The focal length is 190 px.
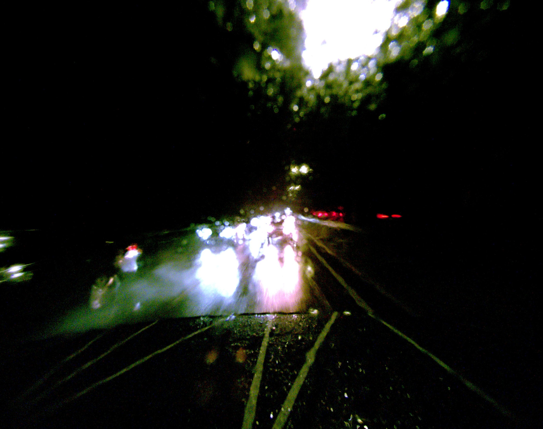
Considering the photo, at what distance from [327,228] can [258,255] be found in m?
7.52

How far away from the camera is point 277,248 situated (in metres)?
11.1

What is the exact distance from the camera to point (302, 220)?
31056 mm

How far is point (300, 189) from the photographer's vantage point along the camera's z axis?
128 ft

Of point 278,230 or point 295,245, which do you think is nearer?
point 295,245

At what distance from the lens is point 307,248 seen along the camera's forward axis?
8.80m

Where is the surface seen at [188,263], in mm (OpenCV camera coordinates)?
(-1621, 892, 3660)

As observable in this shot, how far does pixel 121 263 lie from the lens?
2.97 m

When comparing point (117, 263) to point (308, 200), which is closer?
point (117, 263)

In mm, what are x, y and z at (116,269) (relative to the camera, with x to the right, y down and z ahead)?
(-2283, 777, 2789)

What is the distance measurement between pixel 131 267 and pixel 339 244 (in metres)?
7.54

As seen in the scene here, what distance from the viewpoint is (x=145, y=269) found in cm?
318

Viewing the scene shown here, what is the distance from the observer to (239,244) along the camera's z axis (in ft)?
35.7

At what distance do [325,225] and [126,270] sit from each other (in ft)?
40.7

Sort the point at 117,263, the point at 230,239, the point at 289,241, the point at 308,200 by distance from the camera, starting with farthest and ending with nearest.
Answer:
the point at 308,200
the point at 289,241
the point at 230,239
the point at 117,263

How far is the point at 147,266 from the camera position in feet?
10.6

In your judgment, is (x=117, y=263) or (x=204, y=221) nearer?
(x=117, y=263)

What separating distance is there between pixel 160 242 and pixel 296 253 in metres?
11.1

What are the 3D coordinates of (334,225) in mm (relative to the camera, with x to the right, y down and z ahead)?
(3825, 566, 11847)

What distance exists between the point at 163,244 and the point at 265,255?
30.5 feet

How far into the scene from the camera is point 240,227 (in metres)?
12.4

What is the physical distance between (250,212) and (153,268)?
248ft

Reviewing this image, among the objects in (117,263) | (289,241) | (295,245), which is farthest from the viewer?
(289,241)
